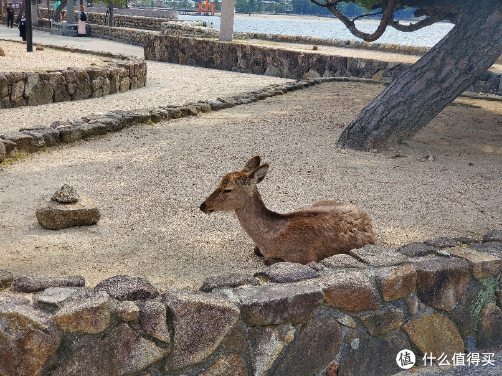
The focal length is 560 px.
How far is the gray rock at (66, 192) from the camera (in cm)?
528.5
